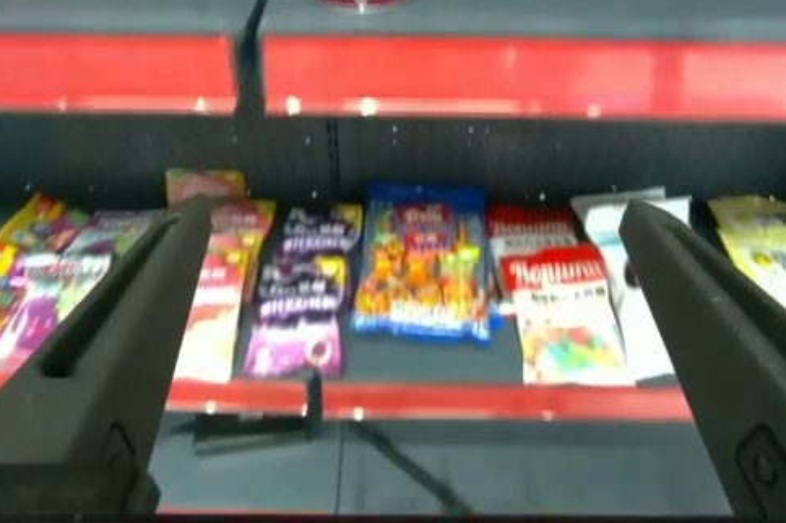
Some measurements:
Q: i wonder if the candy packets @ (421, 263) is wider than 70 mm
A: yep
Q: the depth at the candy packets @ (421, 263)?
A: 64.2 cm
